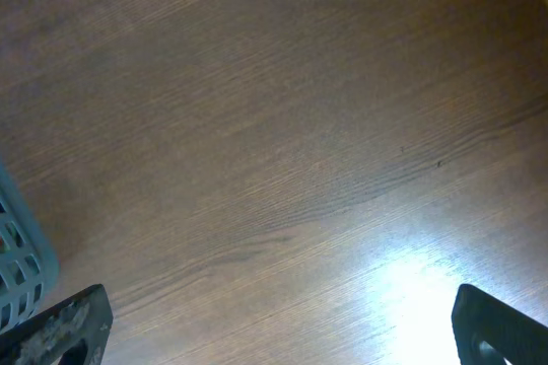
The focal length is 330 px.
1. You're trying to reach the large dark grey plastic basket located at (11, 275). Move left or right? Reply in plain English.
Measured against the claw, the large dark grey plastic basket located at (11, 275) lies left.
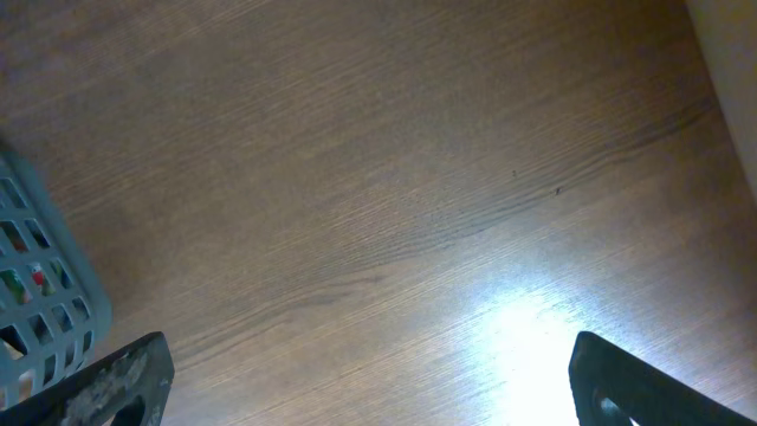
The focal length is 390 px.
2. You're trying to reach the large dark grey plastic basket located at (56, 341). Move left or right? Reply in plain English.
Measured against the claw, the large dark grey plastic basket located at (56, 341) lies left.
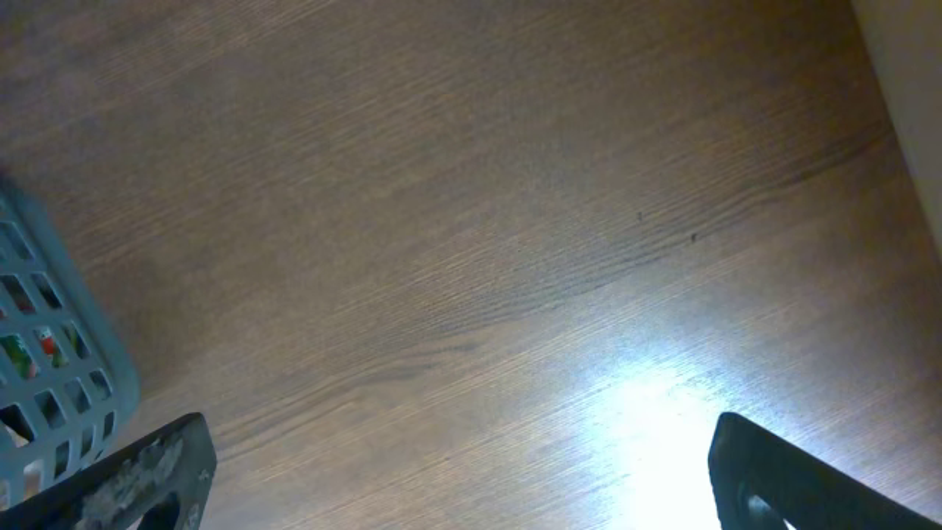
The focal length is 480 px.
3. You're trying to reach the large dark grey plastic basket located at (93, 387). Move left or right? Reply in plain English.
Measured against the claw, the large dark grey plastic basket located at (93, 387) lies left.
